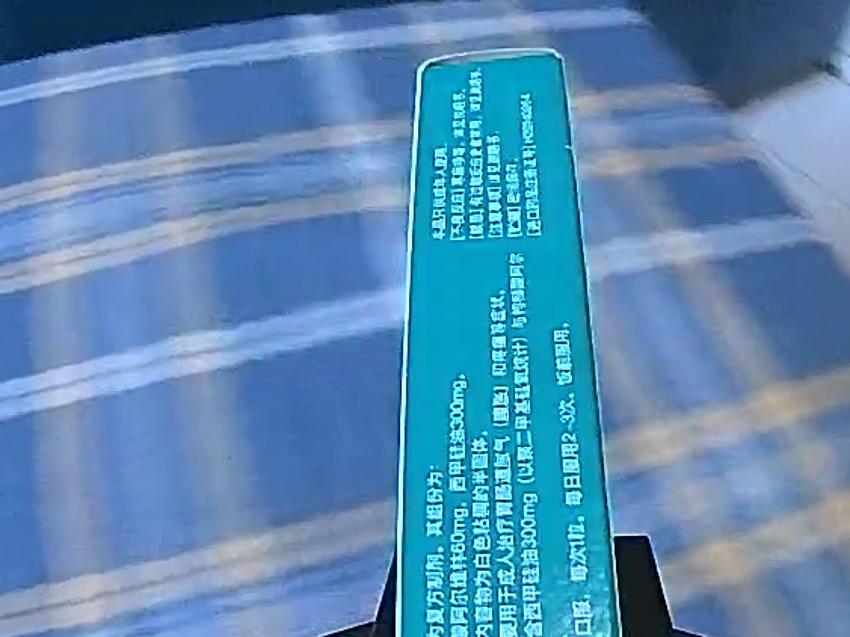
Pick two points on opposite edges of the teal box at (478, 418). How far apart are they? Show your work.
True size ~ 2.0 cm
Endpoints: (399, 426), (599, 408)
Size in pixels = sqrt((599 - 399)**2 + (426 - 408)**2) = 201 px
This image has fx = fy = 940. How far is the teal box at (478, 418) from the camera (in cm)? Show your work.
Depth = focal length * true size / size in pixels = 940 * 2.0 / 201 = 9.4 cm
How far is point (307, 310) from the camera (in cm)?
26.8
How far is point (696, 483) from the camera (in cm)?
24.4
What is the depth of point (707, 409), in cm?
26.2
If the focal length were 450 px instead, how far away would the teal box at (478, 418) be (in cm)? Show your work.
Depth = focal length * true size / size in pixels = 450 * 2.0 / 201 = 4.5 cm
